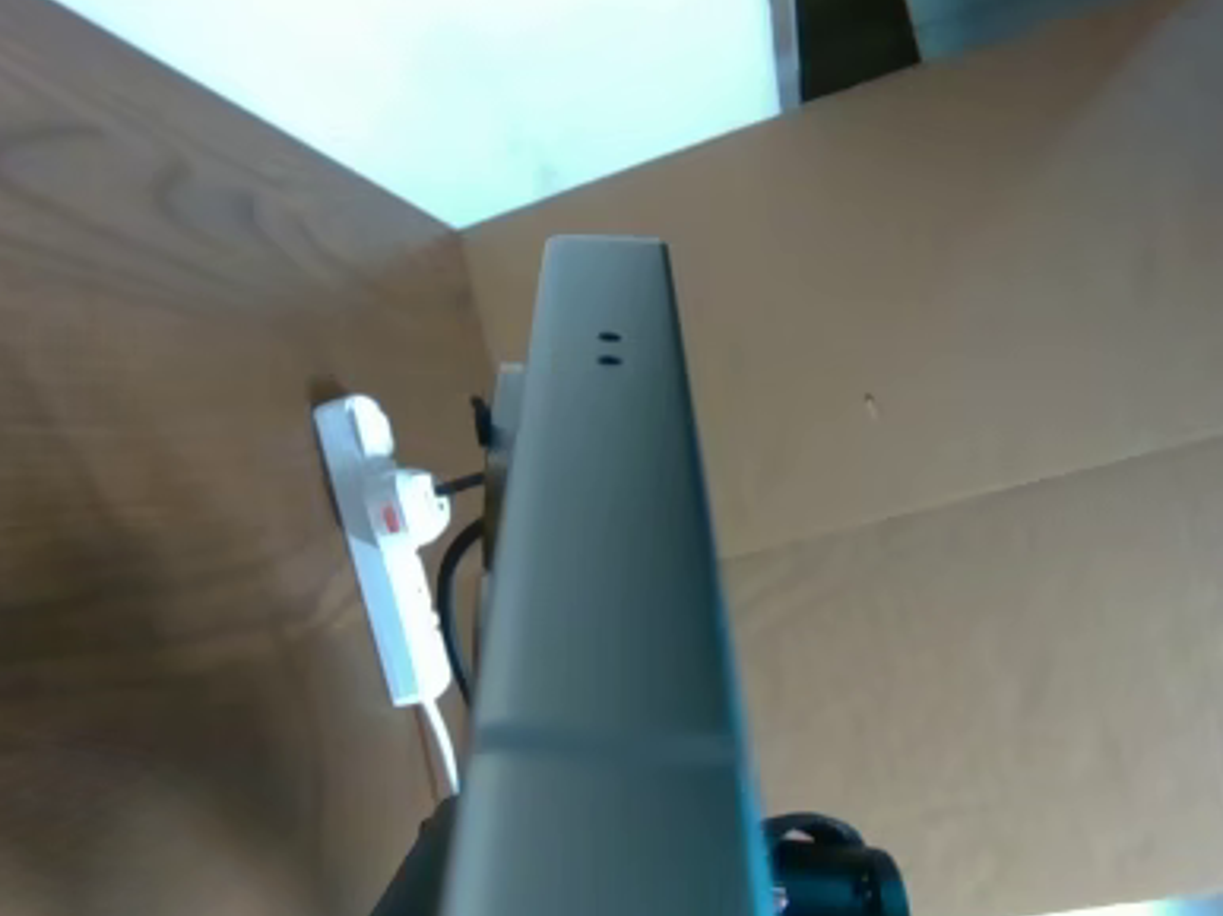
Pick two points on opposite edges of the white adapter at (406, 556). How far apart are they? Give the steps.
Real size ≈ 20.2 cm
Edges: (362, 399), (444, 688)
Size in the image = √((444 − 362)² + (688 − 399)²) = 300 px
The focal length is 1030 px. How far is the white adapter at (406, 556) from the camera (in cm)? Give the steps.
Depth = focal length × real size / size in the image = 1030 × 20.2 / 300 = 69.4 cm
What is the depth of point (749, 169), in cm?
100.4
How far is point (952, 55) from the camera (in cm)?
94.8
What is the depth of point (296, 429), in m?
0.648
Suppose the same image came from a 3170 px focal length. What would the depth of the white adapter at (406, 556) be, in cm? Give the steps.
Depth = focal length × real size / size in the image = 3170 × 20.2 / 300 = 213.4 cm
